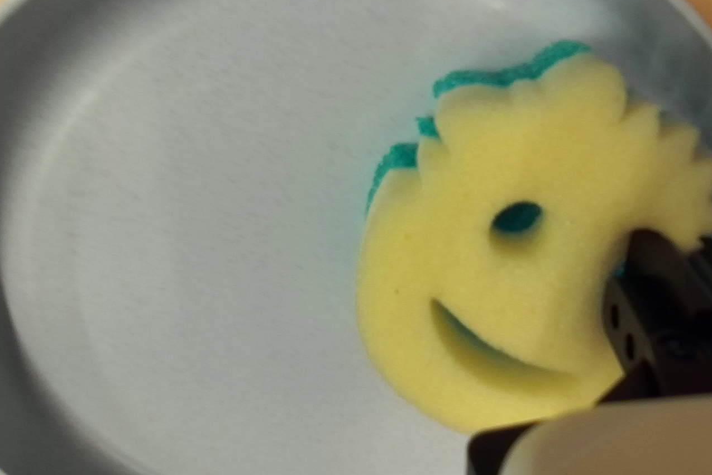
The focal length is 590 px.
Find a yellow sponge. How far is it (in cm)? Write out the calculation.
Location: (522, 298)
Edge pixels: (406, 400), (627, 92)
Size in the image = √((627 − 406)² + (400 − 92)²) = 379 px
Physical size ≈ 9.6 cm
Distance from the camera = focal length × physical size / size in the image = 590 × 9.6 / 379 = 14.9 cm
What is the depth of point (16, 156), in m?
0.15
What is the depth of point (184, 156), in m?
0.16
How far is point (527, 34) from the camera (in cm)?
15.5
